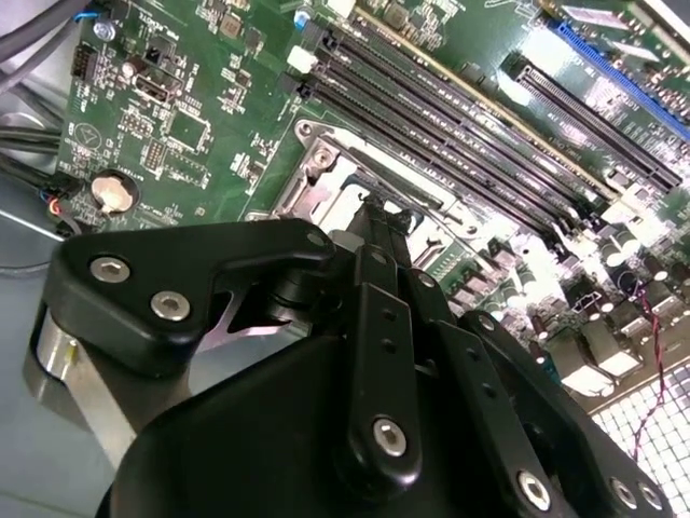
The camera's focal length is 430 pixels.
**Question:** Tell me the distance between the camera and the spot at (309, 403).
(A) 3.9cm
(B) 7.1cm
**Answer:** (B)

**Question:** Compare the spot at (348, 87) with the spot at (458, 384): which one is closer to the camera?
(A) the spot at (458, 384)
(B) the spot at (348, 87)
**Answer:** (A)

**Question:** I'd like the distance from the camera to the spot at (551, 423).
(A) 14.4cm
(B) 9.2cm
**Answer:** (B)

**Question:** The spot at (112, 65) is how far from the camera?
(A) 17.7cm
(B) 9.0cm
**Answer:** (A)

